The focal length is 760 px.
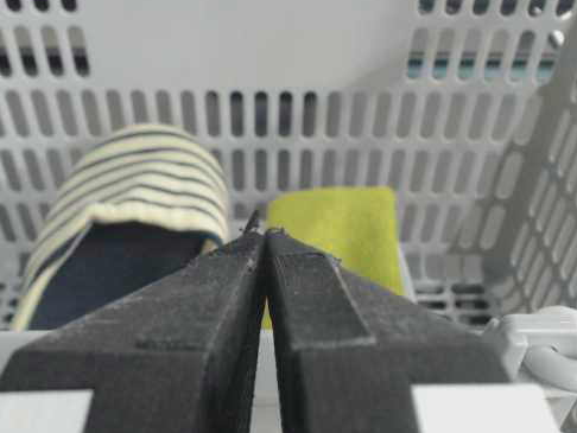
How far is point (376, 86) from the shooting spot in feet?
1.42

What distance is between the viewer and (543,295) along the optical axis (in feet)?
1.47

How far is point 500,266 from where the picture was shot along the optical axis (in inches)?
20.08

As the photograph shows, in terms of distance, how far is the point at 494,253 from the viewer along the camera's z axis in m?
0.52

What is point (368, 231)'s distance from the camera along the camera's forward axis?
43.5 cm

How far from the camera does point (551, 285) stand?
437mm
